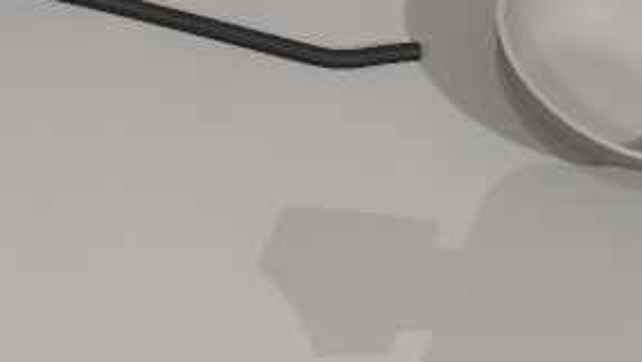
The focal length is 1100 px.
Measure the point at 536,164 to the point at 87,236, straight line.
A) 6.3 in
B) 0.8 in
C) 1.5 in
D) 3.1 in
Answer: A
Order the point at 559,53 and the point at 437,277 by distance to the camera: which is closest?
A) the point at 559,53
B) the point at 437,277
Answer: B
How far off is the point at 518,127 from whoever took this picture?
A) 11.2 in
B) 15.8 in
C) 5.6 in
D) 7.9 in
Answer: B
Report the depth value at the point at 536,164.
A) 5.4 in
B) 15.5 in
C) 9.1 in
Answer: B
